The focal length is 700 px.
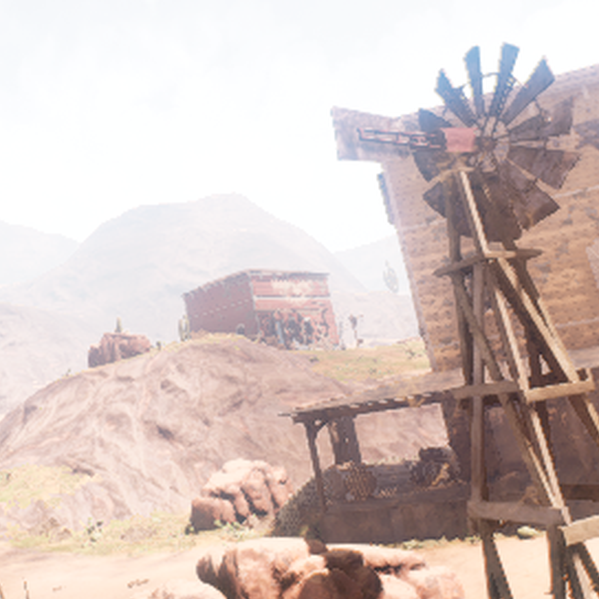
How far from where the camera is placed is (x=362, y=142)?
9.34 metres

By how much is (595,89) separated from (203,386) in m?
23.5

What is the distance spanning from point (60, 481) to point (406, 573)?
25053 millimetres

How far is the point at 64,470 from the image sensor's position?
113ft

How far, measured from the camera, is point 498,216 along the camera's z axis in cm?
990

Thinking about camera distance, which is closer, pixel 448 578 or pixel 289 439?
pixel 448 578

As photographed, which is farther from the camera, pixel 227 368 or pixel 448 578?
pixel 227 368

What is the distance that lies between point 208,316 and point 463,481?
1534 inches

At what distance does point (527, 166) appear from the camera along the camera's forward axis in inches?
389

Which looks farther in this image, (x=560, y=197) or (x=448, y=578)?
(x=560, y=197)

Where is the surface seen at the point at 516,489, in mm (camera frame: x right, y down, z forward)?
(5304, 4732, 20320)

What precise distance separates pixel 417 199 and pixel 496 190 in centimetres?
1480

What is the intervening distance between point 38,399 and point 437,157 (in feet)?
126

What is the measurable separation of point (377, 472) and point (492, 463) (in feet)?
20.0

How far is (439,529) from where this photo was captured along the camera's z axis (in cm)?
2020

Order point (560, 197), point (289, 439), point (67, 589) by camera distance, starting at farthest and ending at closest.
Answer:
point (289, 439) > point (560, 197) > point (67, 589)

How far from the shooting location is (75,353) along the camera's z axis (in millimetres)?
76022

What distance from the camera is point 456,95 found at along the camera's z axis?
1071 centimetres

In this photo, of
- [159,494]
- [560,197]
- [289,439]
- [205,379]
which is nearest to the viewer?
[560,197]

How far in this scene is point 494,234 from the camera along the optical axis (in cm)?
1051

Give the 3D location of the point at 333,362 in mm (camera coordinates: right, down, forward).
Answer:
(1817, 3889, 48611)

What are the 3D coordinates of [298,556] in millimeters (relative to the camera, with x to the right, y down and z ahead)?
(-136, 3636, 10916)

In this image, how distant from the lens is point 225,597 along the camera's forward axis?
418 inches
